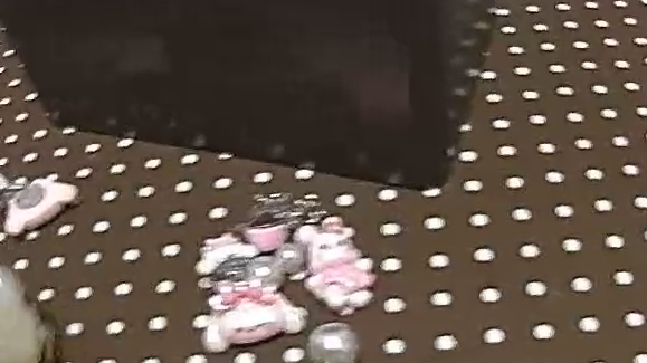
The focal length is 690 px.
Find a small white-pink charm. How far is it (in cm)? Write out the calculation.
Location: (343, 276)
Edges: (318, 224), (353, 310)
Apparent size = √((353 − 318)² + (310 − 224)²) = 93 px
Physical size ≈ 2.4 cm
Distance from the camera = focal length × physical size ÷ apparent size = 690 × 2.4 ÷ 93 = 17.8 cm
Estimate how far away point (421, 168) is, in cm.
18.0
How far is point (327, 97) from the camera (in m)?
0.17
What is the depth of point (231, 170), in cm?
20.8
